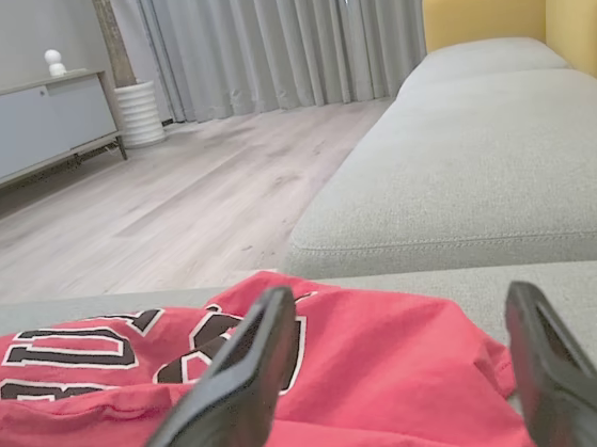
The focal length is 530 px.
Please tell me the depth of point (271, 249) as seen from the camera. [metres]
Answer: ~1.52 metres
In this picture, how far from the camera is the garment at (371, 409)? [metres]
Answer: ~0.24 metres
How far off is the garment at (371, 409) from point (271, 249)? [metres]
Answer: ~1.28 metres
